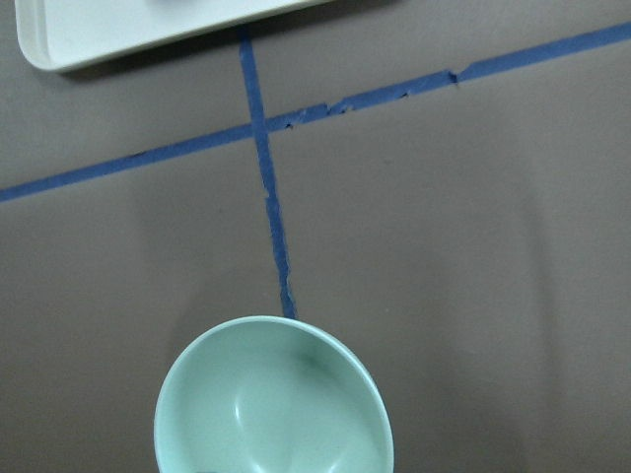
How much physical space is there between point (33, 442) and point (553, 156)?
16.56 inches

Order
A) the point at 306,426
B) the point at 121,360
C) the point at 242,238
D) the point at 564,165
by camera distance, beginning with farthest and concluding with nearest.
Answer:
the point at 121,360
the point at 242,238
the point at 306,426
the point at 564,165

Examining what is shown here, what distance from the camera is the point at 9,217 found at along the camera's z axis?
1.181ft

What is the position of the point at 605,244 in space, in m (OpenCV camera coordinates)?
(0.163, 0.006, 0.257)

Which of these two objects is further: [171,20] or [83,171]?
[83,171]

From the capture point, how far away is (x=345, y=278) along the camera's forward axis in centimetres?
29.3

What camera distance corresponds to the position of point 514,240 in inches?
10.57

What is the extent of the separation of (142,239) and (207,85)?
0.120m

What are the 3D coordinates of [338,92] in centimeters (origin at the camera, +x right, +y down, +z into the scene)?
(1.4, -9.3, 29.6)

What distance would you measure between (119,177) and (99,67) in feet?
0.282

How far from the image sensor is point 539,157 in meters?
0.266

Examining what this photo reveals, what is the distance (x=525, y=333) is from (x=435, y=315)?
0.170ft

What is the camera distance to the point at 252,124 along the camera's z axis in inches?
12.21

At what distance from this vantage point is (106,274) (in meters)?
0.336

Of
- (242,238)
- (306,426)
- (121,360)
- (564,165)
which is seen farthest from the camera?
(121,360)

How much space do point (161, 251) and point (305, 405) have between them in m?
0.146

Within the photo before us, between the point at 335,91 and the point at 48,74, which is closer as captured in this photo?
the point at 335,91

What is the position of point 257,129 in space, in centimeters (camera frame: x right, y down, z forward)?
(-4.0, -7.2, 30.9)

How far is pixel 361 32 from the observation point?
293mm

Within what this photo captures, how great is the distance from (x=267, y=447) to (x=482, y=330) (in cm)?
15.4

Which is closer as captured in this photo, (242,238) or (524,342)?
(524,342)

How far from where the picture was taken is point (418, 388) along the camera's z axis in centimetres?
28.0

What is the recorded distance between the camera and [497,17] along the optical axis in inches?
10.75
